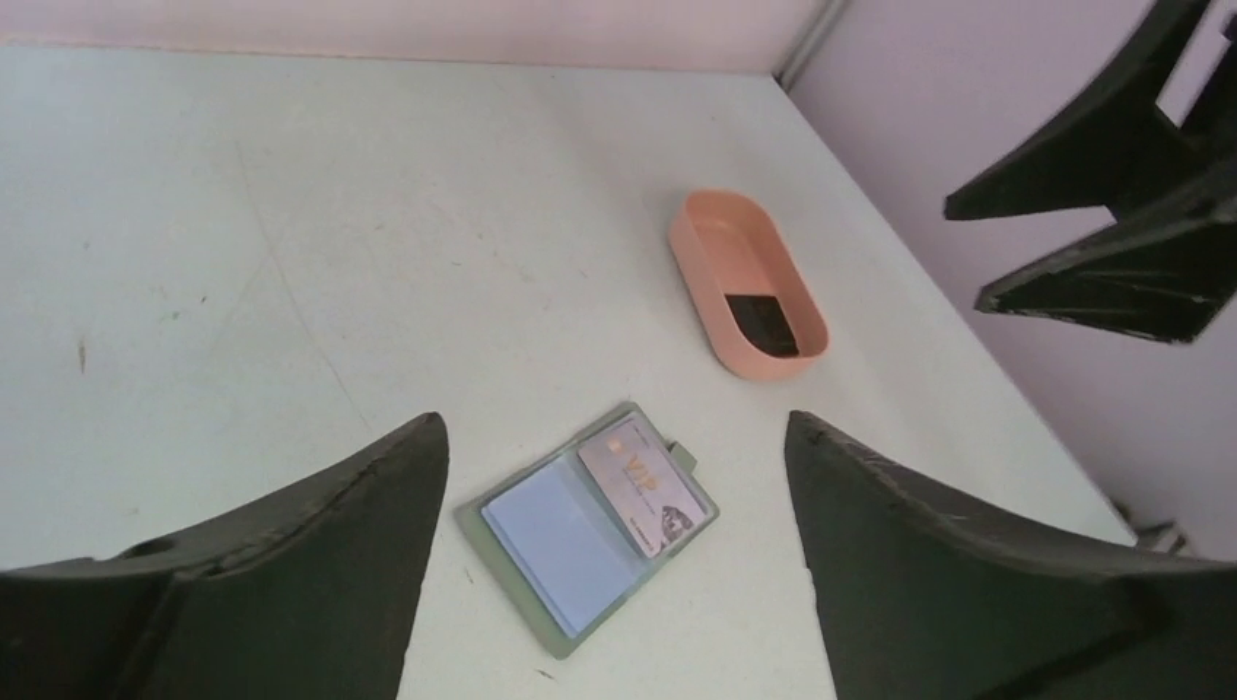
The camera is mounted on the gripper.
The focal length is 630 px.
In real life, the silvery credit card located at <625, 455> is about 0.088 m long.
A string stretched from the card holder located at <569, 565> to the silvery credit card located at <625, 455> would measure 0.086 m.
